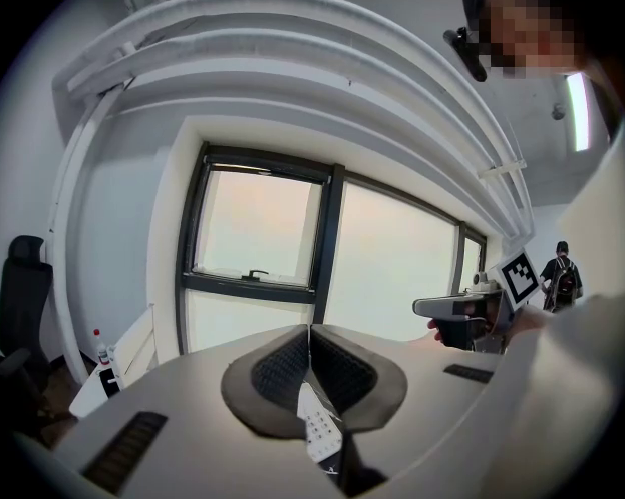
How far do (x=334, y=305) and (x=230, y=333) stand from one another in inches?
29.90

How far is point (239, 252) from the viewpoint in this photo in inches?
36.23

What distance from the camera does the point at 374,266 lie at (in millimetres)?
1126

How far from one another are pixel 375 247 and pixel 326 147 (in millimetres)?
792

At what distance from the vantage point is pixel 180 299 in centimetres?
72.9

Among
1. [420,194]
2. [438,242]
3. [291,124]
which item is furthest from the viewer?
[438,242]

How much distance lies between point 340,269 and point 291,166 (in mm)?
775

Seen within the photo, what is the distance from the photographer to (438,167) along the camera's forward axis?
2.943ft

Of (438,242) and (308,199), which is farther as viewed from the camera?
(438,242)

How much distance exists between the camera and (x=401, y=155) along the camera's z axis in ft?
2.624

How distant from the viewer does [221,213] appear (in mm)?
884

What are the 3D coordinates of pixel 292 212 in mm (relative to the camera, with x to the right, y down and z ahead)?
(-135, -247, 992)

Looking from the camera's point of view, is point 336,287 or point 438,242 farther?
point 438,242

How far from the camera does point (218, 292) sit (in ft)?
2.726

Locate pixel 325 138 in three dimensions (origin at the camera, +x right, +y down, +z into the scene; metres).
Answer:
(0.072, -0.596, 0.704)

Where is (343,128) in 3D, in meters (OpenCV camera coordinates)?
(0.175, -0.672, 0.700)

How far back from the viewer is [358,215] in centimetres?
109.7

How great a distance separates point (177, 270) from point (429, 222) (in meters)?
2.105

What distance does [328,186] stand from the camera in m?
0.972

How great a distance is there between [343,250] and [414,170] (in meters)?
0.731

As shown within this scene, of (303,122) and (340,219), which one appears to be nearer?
(303,122)

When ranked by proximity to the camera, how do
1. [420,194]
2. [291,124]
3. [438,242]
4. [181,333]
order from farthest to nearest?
[438,242], [420,194], [181,333], [291,124]

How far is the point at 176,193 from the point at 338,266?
1108mm
